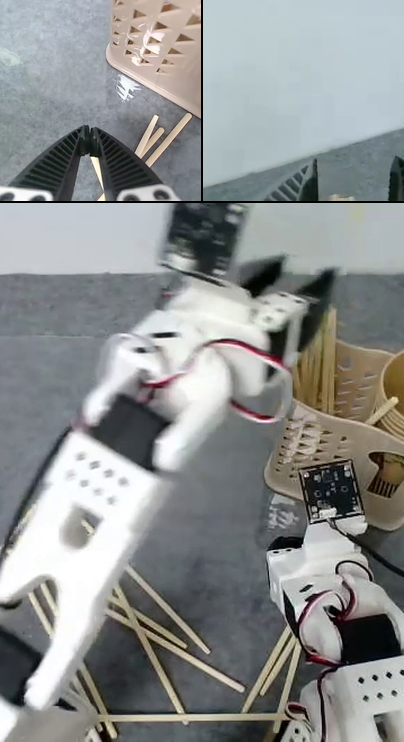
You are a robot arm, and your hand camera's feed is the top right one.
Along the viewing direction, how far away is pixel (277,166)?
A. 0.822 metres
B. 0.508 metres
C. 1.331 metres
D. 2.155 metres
B
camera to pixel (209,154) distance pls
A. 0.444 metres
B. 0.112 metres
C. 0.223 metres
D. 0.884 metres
A
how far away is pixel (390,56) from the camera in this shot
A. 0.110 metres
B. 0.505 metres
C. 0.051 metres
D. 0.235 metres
B
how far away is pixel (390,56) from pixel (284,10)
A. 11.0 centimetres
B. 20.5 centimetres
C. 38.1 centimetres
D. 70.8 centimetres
B
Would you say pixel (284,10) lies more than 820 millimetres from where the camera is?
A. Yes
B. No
B
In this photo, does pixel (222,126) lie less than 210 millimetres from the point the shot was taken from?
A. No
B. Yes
A
